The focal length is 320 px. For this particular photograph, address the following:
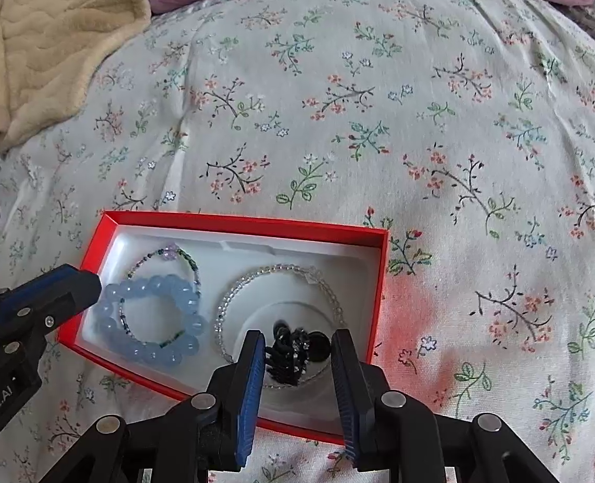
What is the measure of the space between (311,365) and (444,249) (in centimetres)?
10.9

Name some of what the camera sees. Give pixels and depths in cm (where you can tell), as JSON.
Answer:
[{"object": "beige blanket", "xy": [34, 27]}, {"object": "red box", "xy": [226, 225], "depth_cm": 16.9}, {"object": "floral bedspread", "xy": [466, 142], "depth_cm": 20.5}, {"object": "blue bead bracelet", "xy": [153, 318]}]

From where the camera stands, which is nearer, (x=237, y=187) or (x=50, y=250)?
(x=237, y=187)

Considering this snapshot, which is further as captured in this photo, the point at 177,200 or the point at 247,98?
the point at 247,98

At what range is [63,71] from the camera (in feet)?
1.276

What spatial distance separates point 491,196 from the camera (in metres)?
0.186

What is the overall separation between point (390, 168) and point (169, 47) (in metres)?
0.310

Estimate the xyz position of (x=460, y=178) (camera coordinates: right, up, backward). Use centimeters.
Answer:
(11.1, 4.4, -19.6)

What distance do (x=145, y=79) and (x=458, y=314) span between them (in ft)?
1.271

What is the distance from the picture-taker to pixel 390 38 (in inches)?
9.87

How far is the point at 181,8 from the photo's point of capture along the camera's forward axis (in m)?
0.415

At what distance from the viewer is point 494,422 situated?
60 mm

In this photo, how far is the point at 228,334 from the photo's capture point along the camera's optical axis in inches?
6.15

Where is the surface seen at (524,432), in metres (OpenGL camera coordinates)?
(0.124, -0.102, -0.118)

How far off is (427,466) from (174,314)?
0.481 feet

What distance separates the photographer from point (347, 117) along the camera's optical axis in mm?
242

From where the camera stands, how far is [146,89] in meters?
0.307

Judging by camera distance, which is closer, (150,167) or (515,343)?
(515,343)
